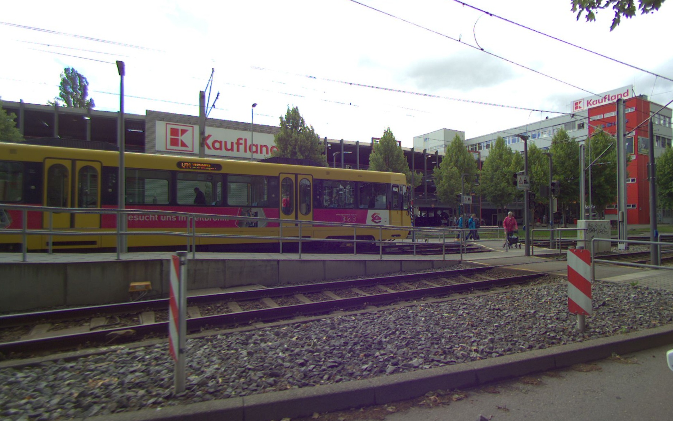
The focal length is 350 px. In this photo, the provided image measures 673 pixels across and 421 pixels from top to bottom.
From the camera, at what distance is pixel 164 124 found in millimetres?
35724

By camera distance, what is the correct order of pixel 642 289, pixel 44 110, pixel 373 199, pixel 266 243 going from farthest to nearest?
pixel 44 110
pixel 373 199
pixel 266 243
pixel 642 289

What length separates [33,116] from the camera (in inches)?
1346

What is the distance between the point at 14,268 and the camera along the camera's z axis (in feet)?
19.4

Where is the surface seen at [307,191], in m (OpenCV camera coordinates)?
(-1.20, -0.73, 14.63)

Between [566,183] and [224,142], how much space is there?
139ft

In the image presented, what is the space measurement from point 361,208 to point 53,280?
11.2 meters

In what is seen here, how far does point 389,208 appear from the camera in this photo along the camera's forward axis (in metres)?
16.3

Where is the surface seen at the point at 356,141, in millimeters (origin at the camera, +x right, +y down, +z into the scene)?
(2632, -8786, 46889)

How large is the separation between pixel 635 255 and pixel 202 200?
17.5 meters

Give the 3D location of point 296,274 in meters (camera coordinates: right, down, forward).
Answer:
(-0.93, 1.44, 8.37)

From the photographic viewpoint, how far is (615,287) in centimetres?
698

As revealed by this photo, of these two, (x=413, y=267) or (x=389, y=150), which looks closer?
(x=413, y=267)

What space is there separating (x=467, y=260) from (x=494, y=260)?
0.81 metres

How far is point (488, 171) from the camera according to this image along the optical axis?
155 feet

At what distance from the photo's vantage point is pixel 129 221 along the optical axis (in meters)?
11.4

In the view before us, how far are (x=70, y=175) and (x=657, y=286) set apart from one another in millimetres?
15217

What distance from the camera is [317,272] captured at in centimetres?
864

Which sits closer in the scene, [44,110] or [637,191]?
[44,110]

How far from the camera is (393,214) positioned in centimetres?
1639

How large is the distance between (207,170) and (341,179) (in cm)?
544

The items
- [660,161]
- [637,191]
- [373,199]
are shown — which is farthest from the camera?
[637,191]

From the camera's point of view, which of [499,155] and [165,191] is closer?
[165,191]
